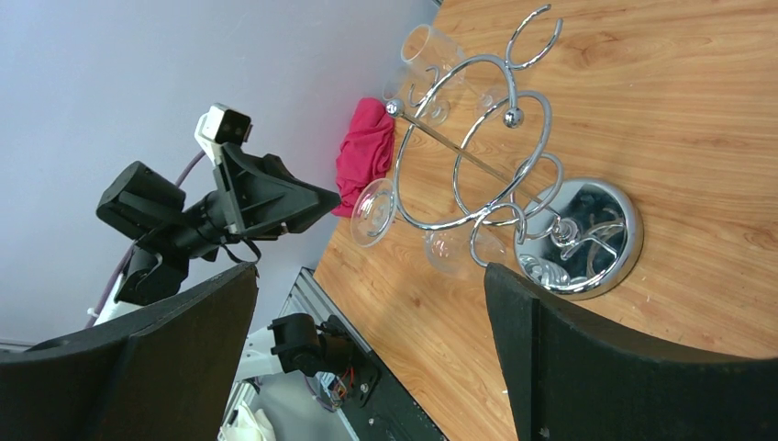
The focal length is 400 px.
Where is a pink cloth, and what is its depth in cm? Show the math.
Position in the image: (363, 163)
Edges: (346, 216), (382, 103)
Size in pixels = √((382 - 346)² + (216 - 103)²) = 119 px
Physical size ≈ 25.9 cm
Depth = focal length · physical size / size in pixels = 400 · 25.9 / 119 = 87.1 cm
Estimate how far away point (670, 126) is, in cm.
42.7
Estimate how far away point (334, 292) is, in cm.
82.7
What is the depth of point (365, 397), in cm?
64.1
